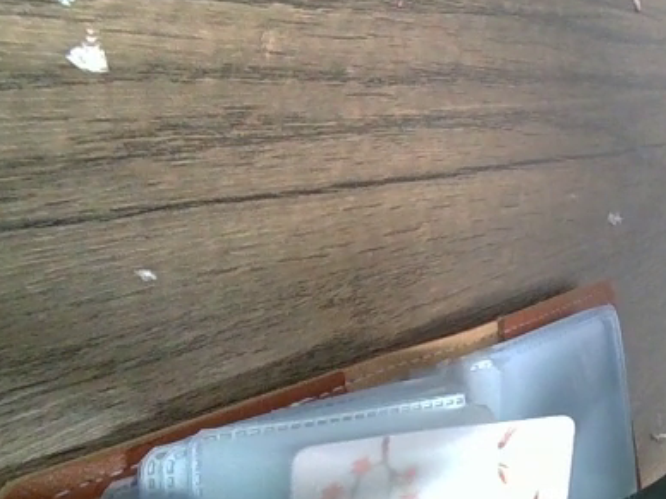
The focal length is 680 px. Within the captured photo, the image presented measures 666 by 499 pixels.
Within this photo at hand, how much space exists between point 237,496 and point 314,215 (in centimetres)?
5.0

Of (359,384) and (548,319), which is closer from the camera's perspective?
(359,384)

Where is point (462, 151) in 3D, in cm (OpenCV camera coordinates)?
(2.9, -2.2, 15.3)

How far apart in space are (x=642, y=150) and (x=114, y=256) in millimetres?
185

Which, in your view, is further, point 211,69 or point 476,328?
point 476,328

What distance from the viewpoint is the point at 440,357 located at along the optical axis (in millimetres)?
136

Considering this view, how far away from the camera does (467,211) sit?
15.2 cm

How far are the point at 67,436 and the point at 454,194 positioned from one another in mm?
92

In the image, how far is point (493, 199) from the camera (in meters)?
0.16

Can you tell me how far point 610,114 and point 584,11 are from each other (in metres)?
0.03

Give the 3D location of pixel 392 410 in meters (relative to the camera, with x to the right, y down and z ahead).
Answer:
(0.010, 0.027, 0.111)

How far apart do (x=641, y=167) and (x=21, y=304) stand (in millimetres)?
195

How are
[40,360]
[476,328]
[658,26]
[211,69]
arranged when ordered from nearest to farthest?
[40,360]
[211,69]
[476,328]
[658,26]

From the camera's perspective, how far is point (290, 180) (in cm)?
12.0

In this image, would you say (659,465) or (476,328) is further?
(659,465)

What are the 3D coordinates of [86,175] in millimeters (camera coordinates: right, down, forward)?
(-33, -10, 97)

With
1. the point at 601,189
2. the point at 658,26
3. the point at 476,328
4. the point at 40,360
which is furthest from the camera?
the point at 658,26

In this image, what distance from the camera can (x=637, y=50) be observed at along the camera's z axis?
0.726ft

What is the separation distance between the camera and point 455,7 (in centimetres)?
15.5

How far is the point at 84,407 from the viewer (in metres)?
0.09

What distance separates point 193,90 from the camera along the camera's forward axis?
10.9cm

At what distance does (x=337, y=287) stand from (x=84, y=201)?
0.151ft

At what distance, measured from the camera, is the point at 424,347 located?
136 millimetres
